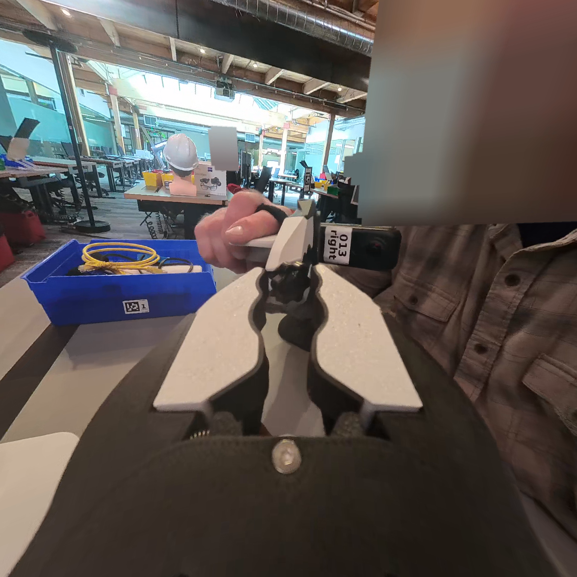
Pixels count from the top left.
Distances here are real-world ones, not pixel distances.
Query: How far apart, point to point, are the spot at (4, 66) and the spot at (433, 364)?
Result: 7.838 metres
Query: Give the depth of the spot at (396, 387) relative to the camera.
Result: 0.067 metres
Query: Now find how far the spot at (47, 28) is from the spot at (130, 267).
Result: 7.765 metres
